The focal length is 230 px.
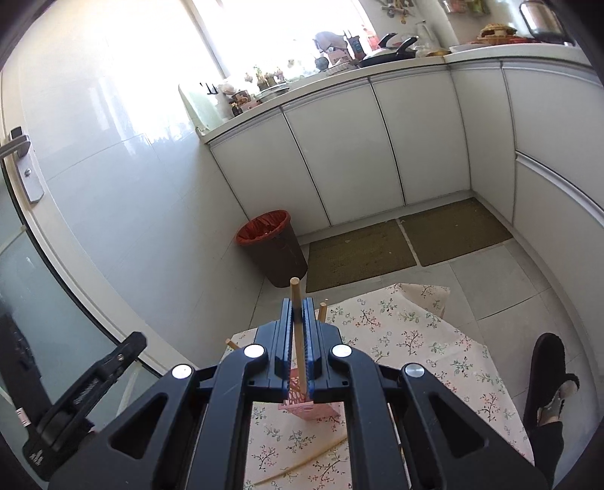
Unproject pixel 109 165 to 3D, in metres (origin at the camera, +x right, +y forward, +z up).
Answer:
(-0.542, 0.471, 0.242)

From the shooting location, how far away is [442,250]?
0.845m

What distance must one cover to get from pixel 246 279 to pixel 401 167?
2.910 ft

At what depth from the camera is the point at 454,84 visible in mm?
649

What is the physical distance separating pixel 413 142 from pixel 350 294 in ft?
2.372

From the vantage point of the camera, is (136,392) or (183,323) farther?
(183,323)

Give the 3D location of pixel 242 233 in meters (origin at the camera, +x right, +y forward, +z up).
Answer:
(-0.256, 1.058, 0.075)

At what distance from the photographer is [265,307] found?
1.033 m

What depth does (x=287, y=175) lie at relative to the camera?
1042mm

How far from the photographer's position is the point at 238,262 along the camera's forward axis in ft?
3.359

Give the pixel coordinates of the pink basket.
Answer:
(302, 400)

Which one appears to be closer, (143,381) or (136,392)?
(136,392)

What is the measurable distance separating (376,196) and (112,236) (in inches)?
42.04

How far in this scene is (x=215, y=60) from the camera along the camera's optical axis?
1.173 meters

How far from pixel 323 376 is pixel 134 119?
2.970ft

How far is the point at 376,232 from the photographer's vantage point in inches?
44.24

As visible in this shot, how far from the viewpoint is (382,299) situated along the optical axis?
0.482 metres

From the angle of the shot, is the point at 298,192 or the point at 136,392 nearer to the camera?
the point at 136,392
